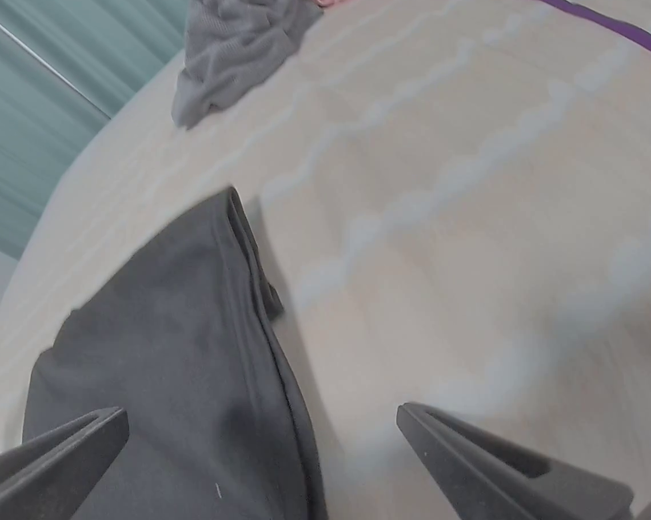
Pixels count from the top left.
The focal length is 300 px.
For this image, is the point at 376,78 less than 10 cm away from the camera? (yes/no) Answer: no
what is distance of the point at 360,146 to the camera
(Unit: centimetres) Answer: about 17.1 cm
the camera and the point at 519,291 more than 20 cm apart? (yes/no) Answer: no
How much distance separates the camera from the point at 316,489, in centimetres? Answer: about 9.2 cm
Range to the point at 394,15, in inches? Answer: about 9.6 in
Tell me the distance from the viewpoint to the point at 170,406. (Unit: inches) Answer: about 4.8 in
